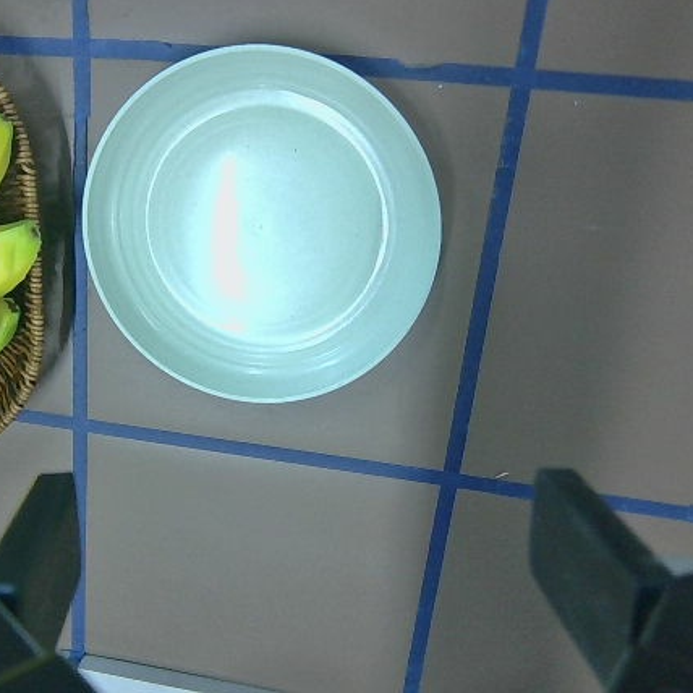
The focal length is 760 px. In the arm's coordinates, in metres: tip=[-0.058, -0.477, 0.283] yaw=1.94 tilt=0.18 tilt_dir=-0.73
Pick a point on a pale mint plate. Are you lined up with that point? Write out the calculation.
Pale mint plate: pixel (263, 216)
Spot straight below the gripper: (357, 233)
Offset right in the picture ≈ -0.053 m
Offset up in the picture ≈ 0.009 m
Picture right, in the arm's axes = (cos(yaw), sin(yaw)) = (cos(1.94), sin(1.94)) = (-0.361, 0.933)
Picture up, in the arm's axes = (-sin(yaw), cos(yaw)) = (-0.933, -0.361)
Move = offset right * picture right + offset up * picture up = -0.053 * (-0.361, 0.933) + 0.009 * (-0.933, -0.361) = (0.011, -0.053) m
New position = tip + move = (-0.058, -0.477) + (0.011, -0.053) = (-0.047, -0.530) m
Length of the move = sqrt(0.011^2 + (-0.053)^2) = 0.054 m
Lined up (within 0.02 m)? 0.054 >= 0.02, so no
